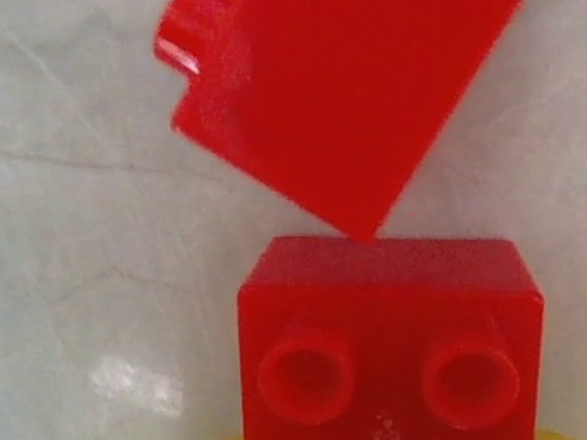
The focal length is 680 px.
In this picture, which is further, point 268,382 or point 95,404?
point 95,404

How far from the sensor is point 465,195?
84mm

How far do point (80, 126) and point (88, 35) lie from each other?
1.2 centimetres

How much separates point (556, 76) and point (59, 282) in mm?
70

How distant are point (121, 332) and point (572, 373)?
62 mm

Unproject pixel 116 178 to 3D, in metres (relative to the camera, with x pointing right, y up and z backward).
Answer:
(-0.023, 0.005, -0.091)

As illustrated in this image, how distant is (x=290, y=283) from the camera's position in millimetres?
71

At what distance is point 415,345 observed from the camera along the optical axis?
0.229ft

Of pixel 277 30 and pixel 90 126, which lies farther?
pixel 90 126

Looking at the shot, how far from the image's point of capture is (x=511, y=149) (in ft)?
0.268

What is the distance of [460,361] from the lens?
69 mm

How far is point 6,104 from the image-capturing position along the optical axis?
91 millimetres

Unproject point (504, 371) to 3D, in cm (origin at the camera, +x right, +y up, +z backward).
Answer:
(2.1, -1.5, -6.6)

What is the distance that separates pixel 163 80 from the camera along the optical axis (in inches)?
3.42

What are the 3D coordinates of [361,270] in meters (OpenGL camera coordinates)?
(0.008, -0.006, -0.075)

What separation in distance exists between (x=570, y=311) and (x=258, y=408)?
42 millimetres

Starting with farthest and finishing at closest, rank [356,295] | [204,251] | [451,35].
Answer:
1. [204,251]
2. [356,295]
3. [451,35]

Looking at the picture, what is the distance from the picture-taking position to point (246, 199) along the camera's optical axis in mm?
89

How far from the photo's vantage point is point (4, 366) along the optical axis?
10.1 cm

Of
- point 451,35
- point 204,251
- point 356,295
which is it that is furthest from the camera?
point 204,251

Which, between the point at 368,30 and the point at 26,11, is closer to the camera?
the point at 368,30

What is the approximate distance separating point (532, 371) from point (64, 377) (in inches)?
2.56
